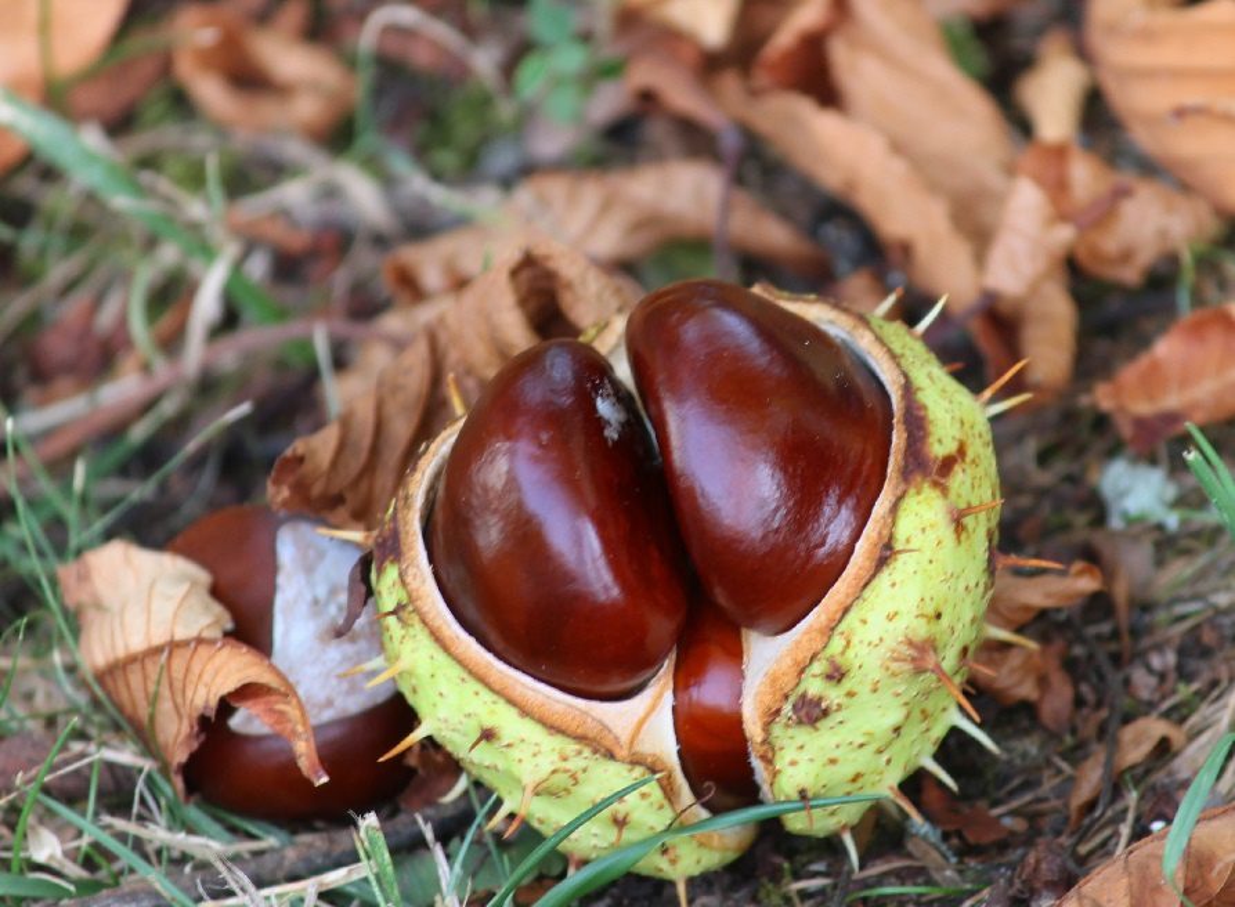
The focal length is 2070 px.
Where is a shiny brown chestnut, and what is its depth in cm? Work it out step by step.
Position in the image: (562, 526)
Endpoints: (528, 351), (592, 697)
Apparent size = sqrt((592 - 528)**2 + (697 - 351)**2) = 352 px
Real size ~ 3.0 cm
Distance = focal length * real size / apparent size = 2070 * 3.0 / 352 = 17.6 cm
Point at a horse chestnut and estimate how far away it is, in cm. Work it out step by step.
Position in the image: (766, 535)
Endpoints: (418, 712), (988, 436)
Apparent size = sqrt((988 - 418)**2 + (712 - 436)**2) = 633 px
Real size ~ 5.5 cm
Distance = focal length * real size / apparent size = 2070 * 5.5 / 633 = 18.0 cm
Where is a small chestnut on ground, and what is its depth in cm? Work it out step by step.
Position in the image: (300, 644)
Endpoints: (256, 506), (322, 816)
Apparent size = sqrt((322 - 256)**2 + (816 - 506)**2) = 317 px
Real size ~ 3.1 cm
Distance = focal length * real size / apparent size = 2070 * 3.1 / 317 = 20.2 cm
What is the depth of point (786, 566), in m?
0.18
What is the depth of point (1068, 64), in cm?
25.6
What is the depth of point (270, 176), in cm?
28.2
